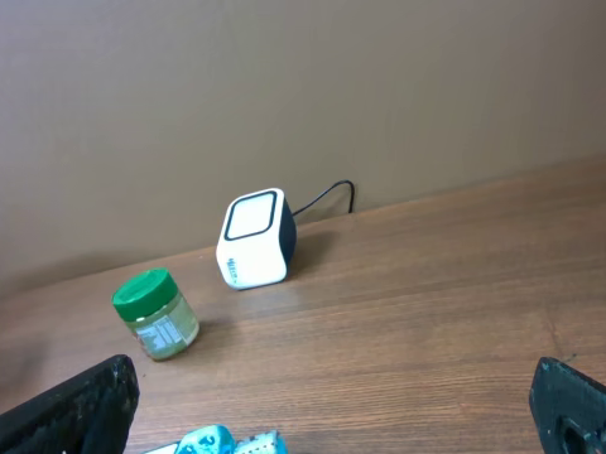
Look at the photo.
From where the picture was taken, the spot at pixel (577,186) is about 48 centimeters away.
Between the spot at pixel (49,42) and the spot at pixel (386,46), the one closer to the camera is the spot at pixel (386,46).
From the spot at pixel (307,255) to the spot at pixel (441,57) it is 32 centimeters.
The spot at pixel (447,387) appears at a camera distance of 30 centimeters.
